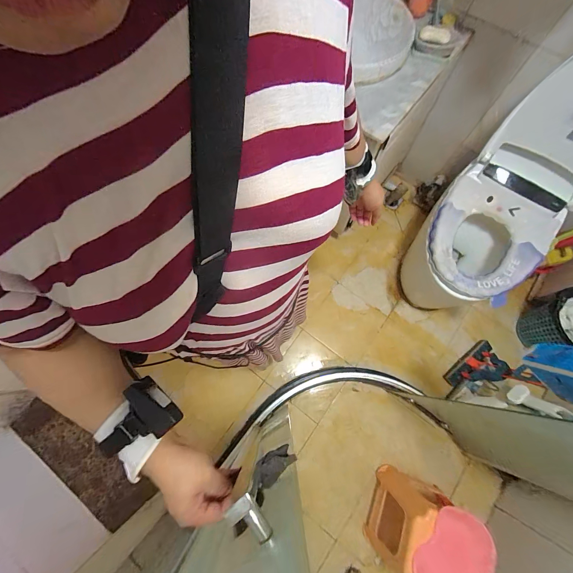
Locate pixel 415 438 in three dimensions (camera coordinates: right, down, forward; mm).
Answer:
(575, 676, 1255)

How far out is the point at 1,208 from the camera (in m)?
0.170

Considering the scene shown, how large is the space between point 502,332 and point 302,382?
101.6 cm

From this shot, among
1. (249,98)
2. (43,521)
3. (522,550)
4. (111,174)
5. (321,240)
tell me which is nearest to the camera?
(111,174)

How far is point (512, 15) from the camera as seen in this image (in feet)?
2.953

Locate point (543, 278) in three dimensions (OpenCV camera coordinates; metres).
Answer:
(1.309, -0.043, 1.440)

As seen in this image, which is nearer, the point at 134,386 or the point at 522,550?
the point at 134,386

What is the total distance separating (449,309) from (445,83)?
1009 millimetres

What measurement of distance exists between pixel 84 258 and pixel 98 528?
1982 millimetres

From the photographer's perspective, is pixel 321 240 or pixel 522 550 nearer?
pixel 321 240

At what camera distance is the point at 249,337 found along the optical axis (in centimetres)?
44.8

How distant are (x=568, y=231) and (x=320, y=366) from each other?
137.4 cm

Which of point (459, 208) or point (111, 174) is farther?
point (459, 208)

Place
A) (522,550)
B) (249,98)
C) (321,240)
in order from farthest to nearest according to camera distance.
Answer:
(522,550)
(321,240)
(249,98)

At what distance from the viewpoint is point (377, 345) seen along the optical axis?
1.356m

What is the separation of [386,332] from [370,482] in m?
0.642

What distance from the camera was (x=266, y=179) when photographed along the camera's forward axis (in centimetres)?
23.9

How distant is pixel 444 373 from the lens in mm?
1293

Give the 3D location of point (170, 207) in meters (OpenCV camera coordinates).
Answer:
(-0.087, -0.059, 0.212)

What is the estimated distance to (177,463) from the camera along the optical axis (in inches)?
13.68

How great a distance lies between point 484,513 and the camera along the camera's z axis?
3.612 ft

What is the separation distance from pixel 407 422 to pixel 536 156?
45.73 inches

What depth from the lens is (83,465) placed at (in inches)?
47.64
